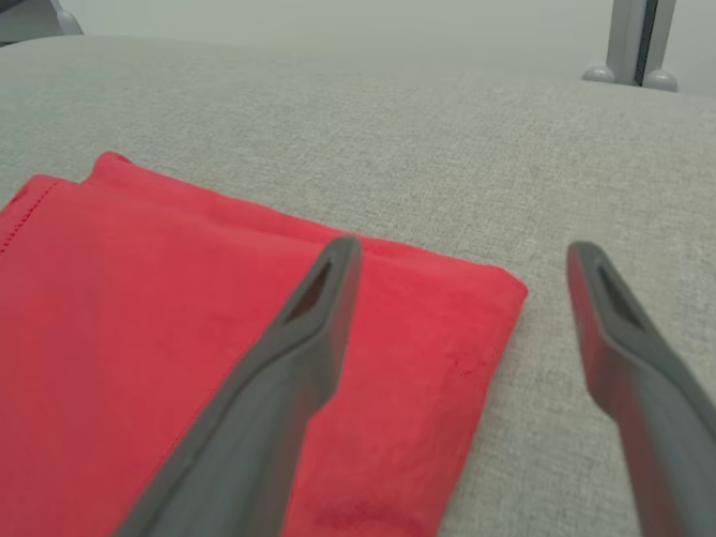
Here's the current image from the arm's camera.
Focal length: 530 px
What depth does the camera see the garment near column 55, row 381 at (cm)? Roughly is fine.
about 17 centimetres
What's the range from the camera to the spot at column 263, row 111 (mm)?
about 336 millimetres
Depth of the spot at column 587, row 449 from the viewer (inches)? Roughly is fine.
about 6 inches
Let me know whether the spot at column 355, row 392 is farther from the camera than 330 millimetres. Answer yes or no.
no
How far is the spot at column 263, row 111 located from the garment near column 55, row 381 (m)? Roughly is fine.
about 0.21 metres
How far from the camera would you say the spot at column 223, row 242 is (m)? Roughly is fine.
about 0.19 metres
